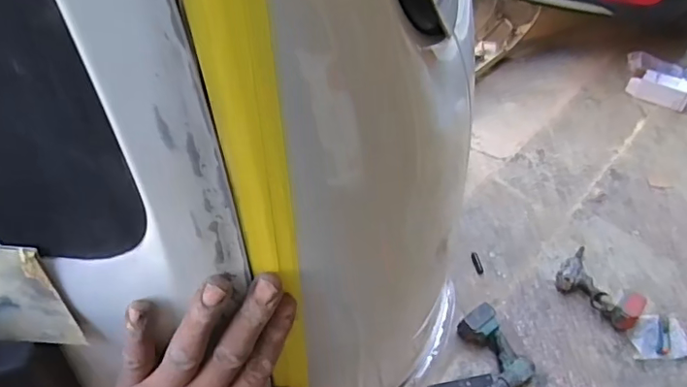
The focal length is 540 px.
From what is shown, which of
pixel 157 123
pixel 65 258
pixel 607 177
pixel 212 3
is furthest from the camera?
pixel 607 177

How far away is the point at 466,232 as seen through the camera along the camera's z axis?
1.89 metres

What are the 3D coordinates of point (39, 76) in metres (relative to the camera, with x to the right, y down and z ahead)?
(-0.127, -0.049, 0.224)

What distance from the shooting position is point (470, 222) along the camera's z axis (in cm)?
191.0

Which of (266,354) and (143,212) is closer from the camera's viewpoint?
(143,212)

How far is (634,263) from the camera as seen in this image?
192.9 cm

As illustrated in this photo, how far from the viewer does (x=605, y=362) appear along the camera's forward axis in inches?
63.68

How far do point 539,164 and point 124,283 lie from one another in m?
2.13

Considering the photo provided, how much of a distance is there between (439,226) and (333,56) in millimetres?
242

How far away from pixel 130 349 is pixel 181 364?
35mm

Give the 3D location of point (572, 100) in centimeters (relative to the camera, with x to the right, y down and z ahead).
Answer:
(104.2, -42.3, 249.4)

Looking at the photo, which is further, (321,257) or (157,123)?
(321,257)

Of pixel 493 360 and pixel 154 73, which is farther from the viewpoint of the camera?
pixel 493 360

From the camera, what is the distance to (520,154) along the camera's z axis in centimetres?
225.1

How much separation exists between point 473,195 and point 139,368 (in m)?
1.82

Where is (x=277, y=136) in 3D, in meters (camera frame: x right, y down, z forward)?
(-0.031, -0.026, 0.250)

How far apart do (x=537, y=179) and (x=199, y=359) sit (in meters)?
2.03

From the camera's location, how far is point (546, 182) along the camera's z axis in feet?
7.05

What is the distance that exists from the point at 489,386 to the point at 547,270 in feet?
1.63

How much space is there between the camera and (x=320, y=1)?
0.875 feet

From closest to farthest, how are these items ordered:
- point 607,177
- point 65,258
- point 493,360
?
1. point 65,258
2. point 493,360
3. point 607,177

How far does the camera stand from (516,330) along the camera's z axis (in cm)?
168.9

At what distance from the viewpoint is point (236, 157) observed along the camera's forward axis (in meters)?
0.25
